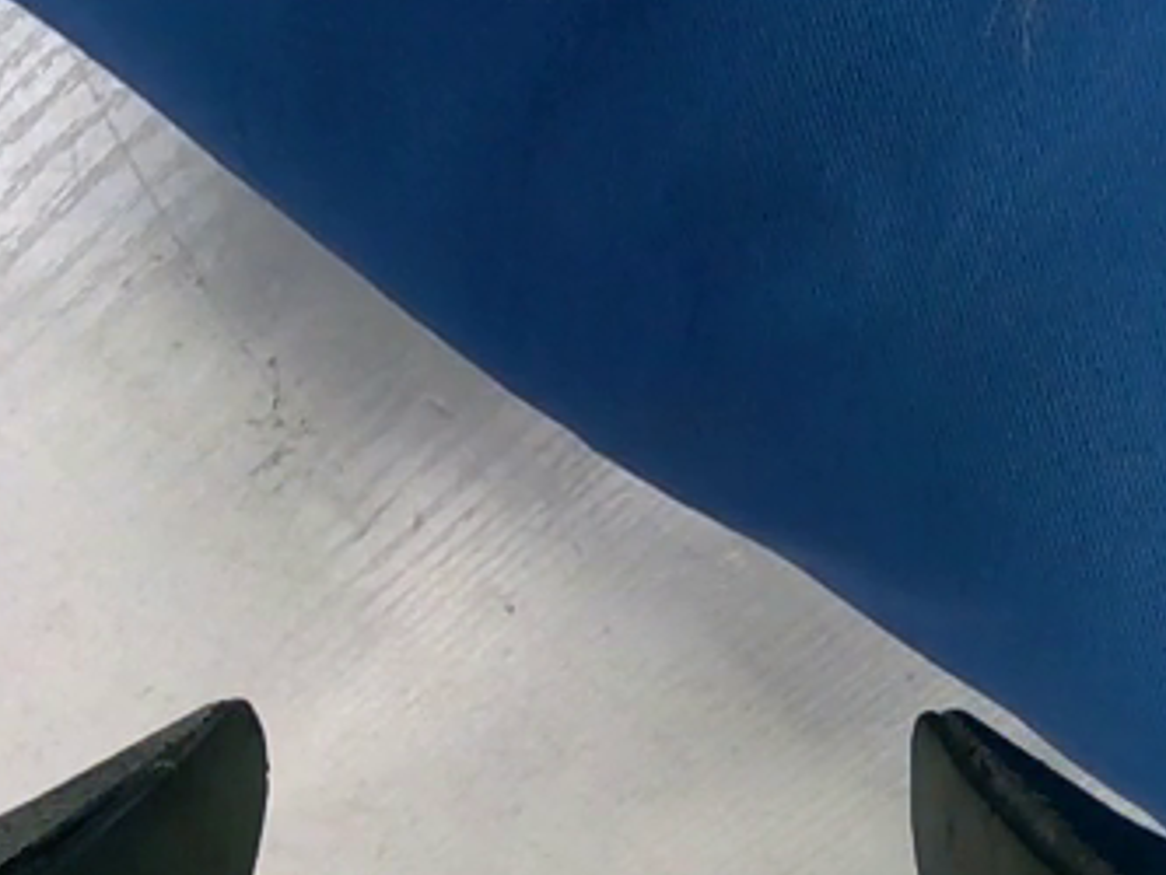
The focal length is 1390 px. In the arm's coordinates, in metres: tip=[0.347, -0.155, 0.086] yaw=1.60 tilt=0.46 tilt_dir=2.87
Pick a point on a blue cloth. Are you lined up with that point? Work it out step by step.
Blue cloth: at (1146, 194)
Where the gripper would land: (551, 490)
Error right in the image ~ 0.069 m
Error up in the image ~ 0.051 m
Image right, in the arm's axes = (cos(yaw), sin(yaw)) = (cos(1.60), sin(1.60)) = (-0.029, 1.000)
Image up, in the arm's axes = (-sin(yaw), cos(yaw)) = (-1.000, -0.029)
Move = error right * image right + error up * image up = 0.069 * (-0.029, 1.000) + 0.051 * (-1.000, -0.029) = (-0.053, 0.068) m
Goal = tip + move = (0.347, -0.155) + (-0.053, 0.068) = (0.294, -0.087) m
Distance to move = sqrt((-0.053)**2 + 0.068**2) = 0.086 m
Lined up (within 0.02 m)? 0.086 >= 0.02, so no
